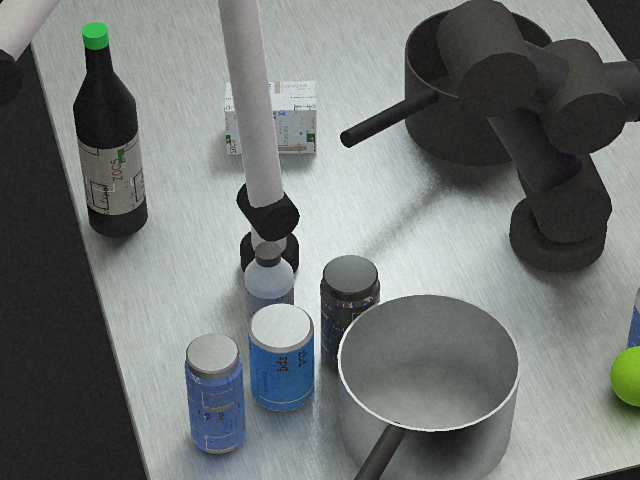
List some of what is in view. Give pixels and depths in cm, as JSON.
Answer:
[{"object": "bottle", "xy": [109, 142], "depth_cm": 199.5}, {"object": "pot", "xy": [427, 387], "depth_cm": 192.4}]

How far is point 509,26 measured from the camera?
1.842 metres

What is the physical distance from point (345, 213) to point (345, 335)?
33.4 centimetres

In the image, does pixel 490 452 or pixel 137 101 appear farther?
pixel 137 101

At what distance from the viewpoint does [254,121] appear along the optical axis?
187.2 cm

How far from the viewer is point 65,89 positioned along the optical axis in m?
2.317

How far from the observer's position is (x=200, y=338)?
5.888 feet

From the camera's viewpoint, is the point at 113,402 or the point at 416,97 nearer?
the point at 416,97

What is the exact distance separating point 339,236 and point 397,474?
0.403 metres

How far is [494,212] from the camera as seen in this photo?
2.137 meters

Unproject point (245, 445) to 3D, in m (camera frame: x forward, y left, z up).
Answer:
(1.871, 0.084, -0.232)

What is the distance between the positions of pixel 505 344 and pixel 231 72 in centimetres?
42.9

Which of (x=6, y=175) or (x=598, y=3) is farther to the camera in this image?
(x=598, y=3)

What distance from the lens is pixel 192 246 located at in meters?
2.096

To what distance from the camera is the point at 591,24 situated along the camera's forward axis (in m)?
2.415

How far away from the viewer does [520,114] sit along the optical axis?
6.190ft

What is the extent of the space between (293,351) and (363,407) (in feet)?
0.384

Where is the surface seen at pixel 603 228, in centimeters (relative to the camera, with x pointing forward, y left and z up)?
(206.5, -35.3, 1.4)
